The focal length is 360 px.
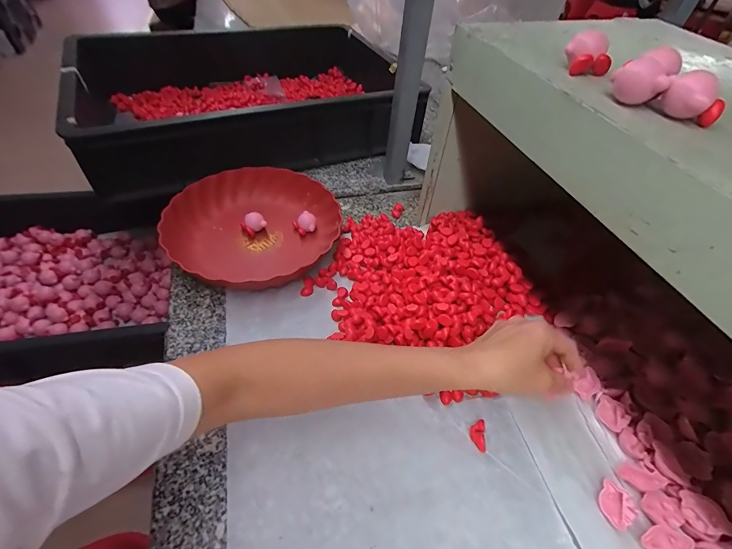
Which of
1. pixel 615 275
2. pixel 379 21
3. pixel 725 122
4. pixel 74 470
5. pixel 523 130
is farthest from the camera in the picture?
pixel 379 21

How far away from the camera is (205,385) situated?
0.908ft

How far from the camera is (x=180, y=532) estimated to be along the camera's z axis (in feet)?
1.015

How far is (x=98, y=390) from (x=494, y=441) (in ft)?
1.150

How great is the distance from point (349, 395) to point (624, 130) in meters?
0.286

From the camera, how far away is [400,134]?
0.595m

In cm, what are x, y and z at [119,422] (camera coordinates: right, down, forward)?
(-14.5, 8.7, 21.2)

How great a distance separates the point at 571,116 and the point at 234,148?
483mm

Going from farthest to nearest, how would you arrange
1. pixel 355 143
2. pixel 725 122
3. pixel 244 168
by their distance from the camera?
pixel 355 143 → pixel 244 168 → pixel 725 122

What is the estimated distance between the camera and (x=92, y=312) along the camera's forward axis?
68.6 centimetres

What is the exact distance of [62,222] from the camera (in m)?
0.934

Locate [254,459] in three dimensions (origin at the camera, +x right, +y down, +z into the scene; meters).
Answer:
(-0.109, 0.181, 0.351)

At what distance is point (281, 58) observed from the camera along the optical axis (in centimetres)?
86.4

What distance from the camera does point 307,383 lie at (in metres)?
0.304

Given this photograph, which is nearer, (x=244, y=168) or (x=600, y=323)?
(x=600, y=323)

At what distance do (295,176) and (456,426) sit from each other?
439 mm

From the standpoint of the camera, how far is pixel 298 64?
0.889 m

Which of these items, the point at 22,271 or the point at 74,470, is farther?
the point at 22,271

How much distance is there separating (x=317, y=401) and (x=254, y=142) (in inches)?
17.85

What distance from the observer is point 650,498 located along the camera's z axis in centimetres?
33.0

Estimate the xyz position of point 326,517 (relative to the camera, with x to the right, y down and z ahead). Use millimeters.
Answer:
(-36, 218, 323)

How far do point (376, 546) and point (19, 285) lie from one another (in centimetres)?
83.8

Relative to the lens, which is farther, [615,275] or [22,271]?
[22,271]
